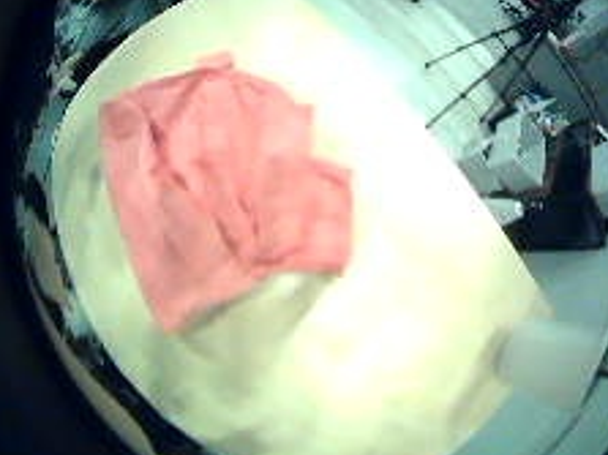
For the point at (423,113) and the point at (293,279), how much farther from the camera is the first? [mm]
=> 741 millimetres
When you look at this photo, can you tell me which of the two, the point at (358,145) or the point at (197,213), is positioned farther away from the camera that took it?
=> the point at (358,145)
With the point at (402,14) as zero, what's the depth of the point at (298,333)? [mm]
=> -752 millimetres
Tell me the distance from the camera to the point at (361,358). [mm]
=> 279 millimetres
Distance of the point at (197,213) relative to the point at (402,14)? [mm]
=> 2199 millimetres
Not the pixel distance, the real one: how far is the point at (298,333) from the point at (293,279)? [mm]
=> 77 millimetres
